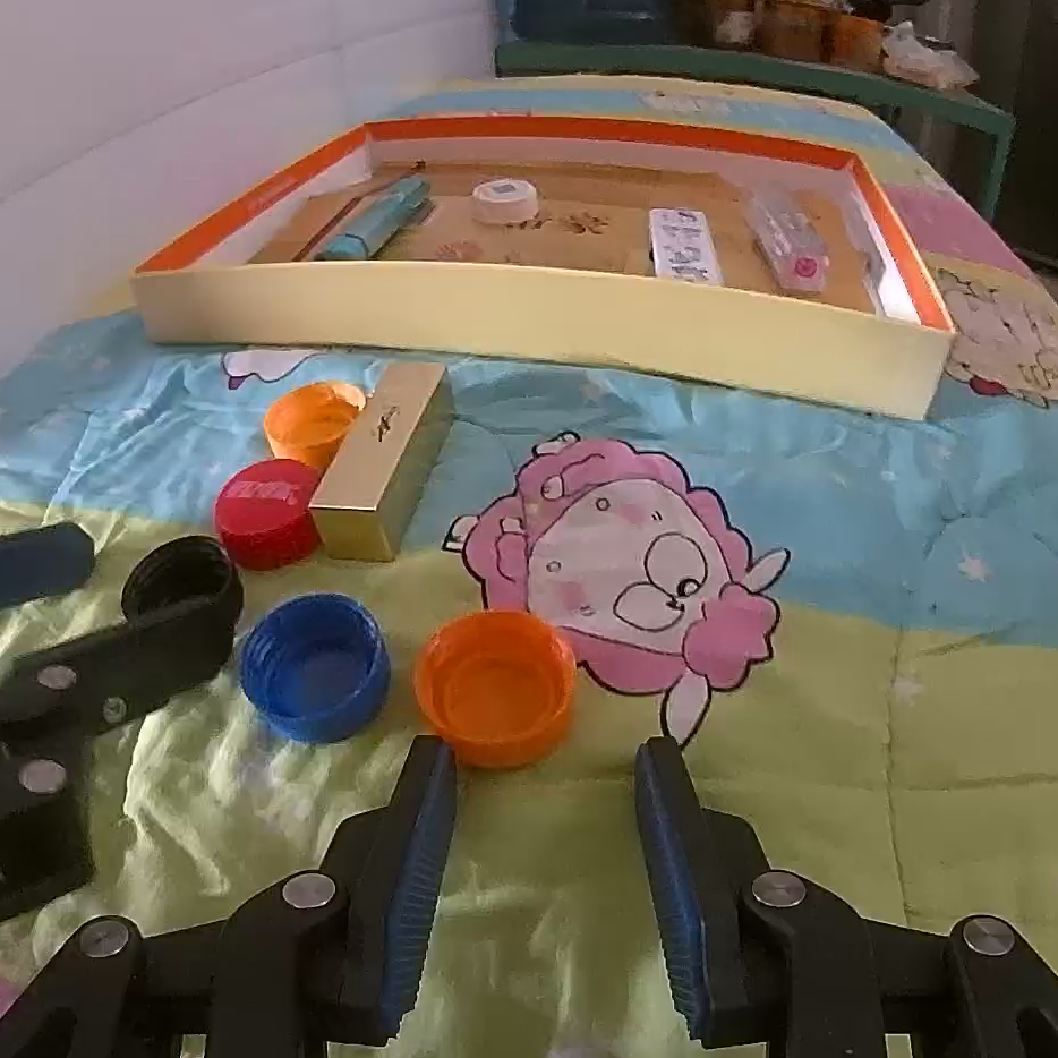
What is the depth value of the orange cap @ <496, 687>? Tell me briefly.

In this image, the depth of the orange cap @ <496, 687> is roughly 137 millimetres.

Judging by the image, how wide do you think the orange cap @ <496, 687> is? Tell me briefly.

Side to side, the width of the orange cap @ <496, 687> is about 30 millimetres.

